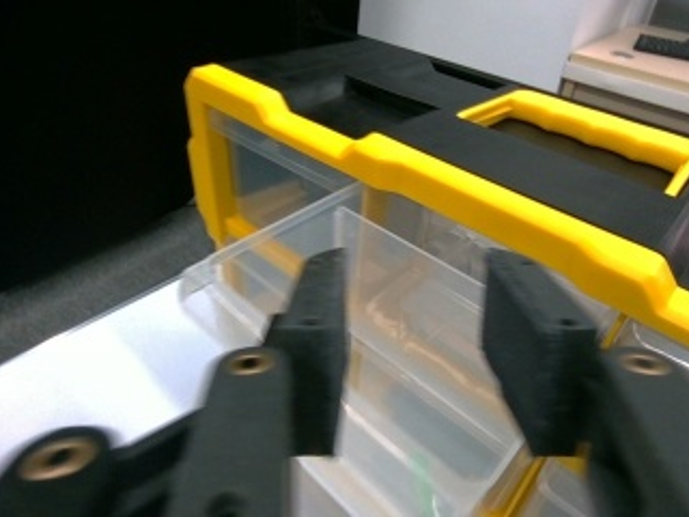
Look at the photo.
Prompt: How far from the camera would you say point (565, 67) is? Tell me briefly.
Response: 1149 mm.

Prompt: What's the distance from my viewpoint to point (547, 63)? Tell me briefly.
Response: Approximately 1154 mm.

Prompt: Tell which is farther away: point (502, 240) or point (304, 382). Tell me briefly.
Response: Point (502, 240), I'd say.

Prompt: please estimate depth for point (100, 164)
Tell me briefly.
Response: Somewhere near 1316 mm.

Prompt: Pick the nearer of point (429, 46) and point (595, 52). Tell me briefly.
Response: Looks like point (595, 52).

